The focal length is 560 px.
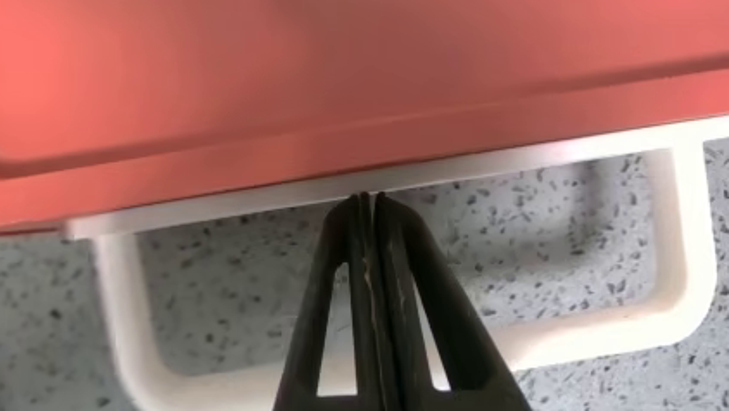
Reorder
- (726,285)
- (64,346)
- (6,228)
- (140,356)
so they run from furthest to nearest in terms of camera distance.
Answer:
(726,285)
(64,346)
(140,356)
(6,228)

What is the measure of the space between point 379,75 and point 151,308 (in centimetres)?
11.0

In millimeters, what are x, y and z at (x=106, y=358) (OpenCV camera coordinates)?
(-81, 48, 166)

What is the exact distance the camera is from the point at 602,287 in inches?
7.29

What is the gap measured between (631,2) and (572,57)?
0.051ft

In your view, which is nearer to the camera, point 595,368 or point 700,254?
point 700,254

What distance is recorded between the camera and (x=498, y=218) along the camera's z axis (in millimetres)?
182

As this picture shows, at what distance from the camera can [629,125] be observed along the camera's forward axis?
0.102 meters

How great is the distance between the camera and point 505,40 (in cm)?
10.4

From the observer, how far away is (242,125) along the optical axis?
0.326ft

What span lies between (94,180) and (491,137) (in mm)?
68

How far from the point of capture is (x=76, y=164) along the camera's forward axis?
9.5 centimetres

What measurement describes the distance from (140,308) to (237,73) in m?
0.064

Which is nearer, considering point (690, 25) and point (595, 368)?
point (690, 25)

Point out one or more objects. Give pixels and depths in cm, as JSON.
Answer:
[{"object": "drawer", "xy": [354, 50], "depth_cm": 10.3}]

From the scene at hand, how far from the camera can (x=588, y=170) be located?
0.186 meters

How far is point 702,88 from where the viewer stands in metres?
0.104

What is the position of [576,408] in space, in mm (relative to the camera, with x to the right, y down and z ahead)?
(69, 67, 183)
